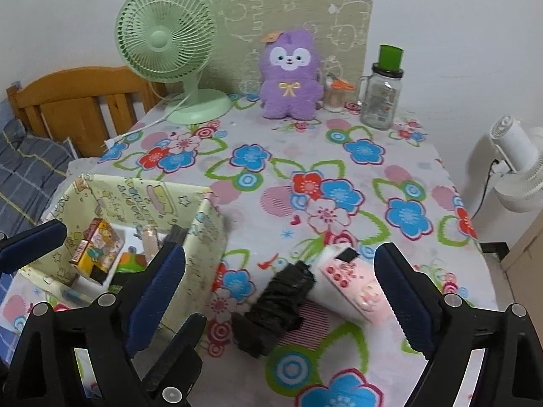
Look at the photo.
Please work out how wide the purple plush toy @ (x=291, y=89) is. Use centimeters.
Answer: 12 cm
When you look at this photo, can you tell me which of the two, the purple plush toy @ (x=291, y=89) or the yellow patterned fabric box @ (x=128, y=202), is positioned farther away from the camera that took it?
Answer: The purple plush toy
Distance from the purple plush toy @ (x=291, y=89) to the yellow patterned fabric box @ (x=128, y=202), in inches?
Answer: 16 in
